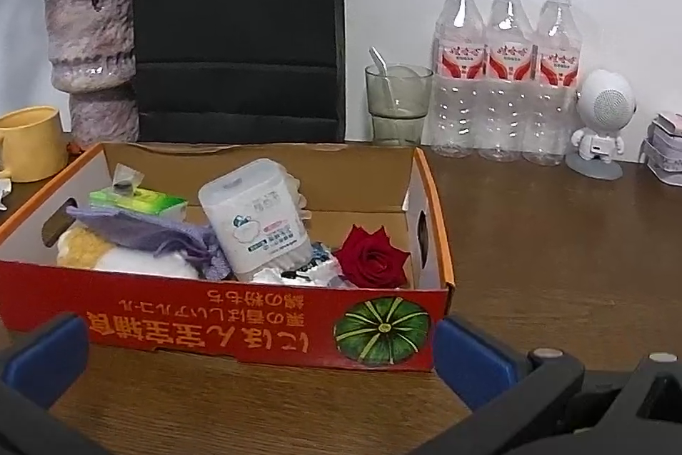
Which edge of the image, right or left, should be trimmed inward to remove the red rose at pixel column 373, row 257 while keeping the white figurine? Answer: Left
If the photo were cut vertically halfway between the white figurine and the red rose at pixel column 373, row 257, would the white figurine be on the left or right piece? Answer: Right
